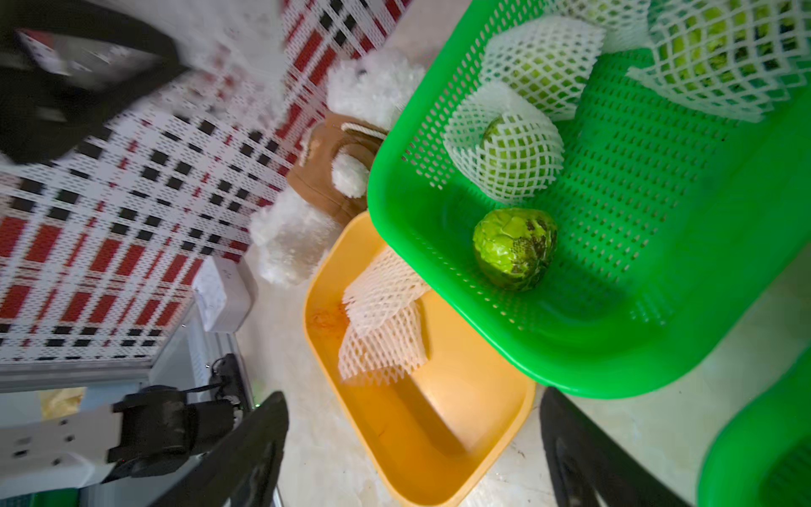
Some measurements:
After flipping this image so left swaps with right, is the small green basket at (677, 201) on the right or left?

left

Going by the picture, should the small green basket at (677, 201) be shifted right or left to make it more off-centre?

right

